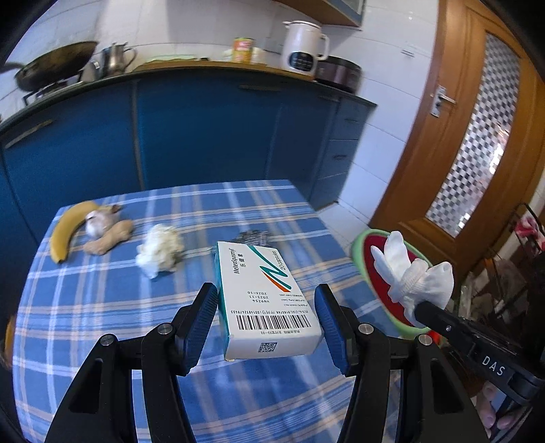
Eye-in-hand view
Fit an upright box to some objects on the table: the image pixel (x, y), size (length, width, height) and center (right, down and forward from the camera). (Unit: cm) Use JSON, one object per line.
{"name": "white crumpled tissue", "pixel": [162, 245], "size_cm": [5.8, 4.6, 4.5], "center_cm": [-14.0, 4.1, 23.3]}

